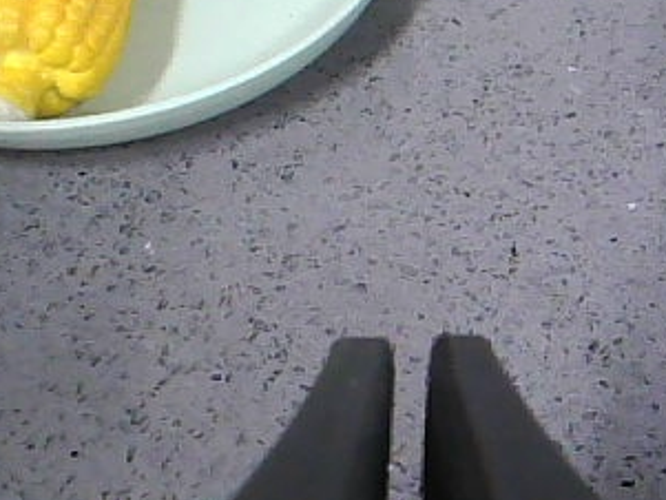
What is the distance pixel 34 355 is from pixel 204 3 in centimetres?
12.7

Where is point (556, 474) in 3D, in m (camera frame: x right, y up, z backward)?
(0.018, -0.018, -0.088)

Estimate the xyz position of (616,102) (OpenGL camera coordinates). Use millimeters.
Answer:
(82, 42, -308)

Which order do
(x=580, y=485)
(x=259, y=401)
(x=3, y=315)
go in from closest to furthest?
(x=580, y=485)
(x=259, y=401)
(x=3, y=315)

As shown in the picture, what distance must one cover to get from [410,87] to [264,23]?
0.052 meters

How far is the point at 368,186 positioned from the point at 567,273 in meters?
0.061

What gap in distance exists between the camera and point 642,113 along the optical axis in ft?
1.000

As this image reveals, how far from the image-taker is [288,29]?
1.085 ft

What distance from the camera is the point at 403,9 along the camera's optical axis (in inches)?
13.59

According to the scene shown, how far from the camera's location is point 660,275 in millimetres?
271

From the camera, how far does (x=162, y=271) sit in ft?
0.954

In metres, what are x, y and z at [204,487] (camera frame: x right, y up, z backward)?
(-0.028, -0.053, -0.253)

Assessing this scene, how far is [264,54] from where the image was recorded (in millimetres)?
326

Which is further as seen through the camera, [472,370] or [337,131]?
[337,131]

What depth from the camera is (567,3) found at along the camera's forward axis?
13.28 inches

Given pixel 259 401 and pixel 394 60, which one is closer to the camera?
pixel 259 401

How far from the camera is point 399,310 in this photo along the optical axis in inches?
10.77

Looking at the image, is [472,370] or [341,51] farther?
[341,51]

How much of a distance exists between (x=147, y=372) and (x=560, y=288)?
10.4 cm

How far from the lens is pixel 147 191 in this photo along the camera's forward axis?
30.8 centimetres

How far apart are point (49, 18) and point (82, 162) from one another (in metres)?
0.044

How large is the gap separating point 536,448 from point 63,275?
220mm

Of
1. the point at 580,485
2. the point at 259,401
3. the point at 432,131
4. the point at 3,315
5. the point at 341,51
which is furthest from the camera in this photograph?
the point at 341,51
